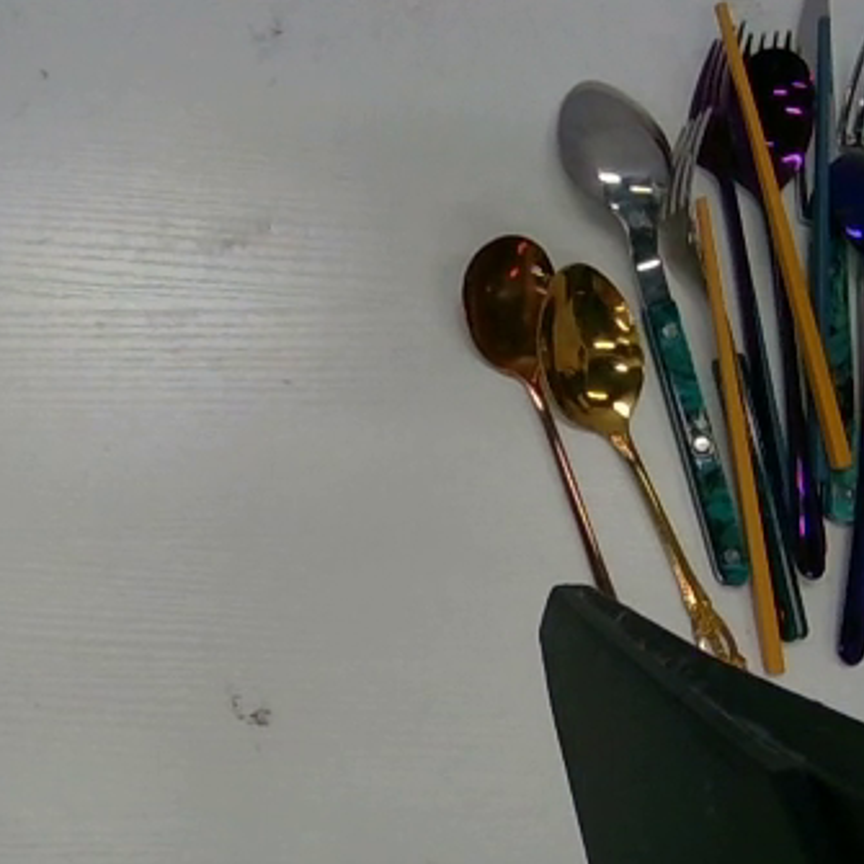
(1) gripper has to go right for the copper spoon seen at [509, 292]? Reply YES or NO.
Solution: YES.
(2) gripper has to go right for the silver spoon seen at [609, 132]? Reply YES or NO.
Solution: YES.
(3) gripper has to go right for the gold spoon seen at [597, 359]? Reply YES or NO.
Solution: YES.
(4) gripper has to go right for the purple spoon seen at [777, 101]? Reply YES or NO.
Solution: YES.
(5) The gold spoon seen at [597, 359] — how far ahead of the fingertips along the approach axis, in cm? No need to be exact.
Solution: 19 centimeters.
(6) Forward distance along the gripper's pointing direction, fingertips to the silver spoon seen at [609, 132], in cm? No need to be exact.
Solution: 28 centimeters.
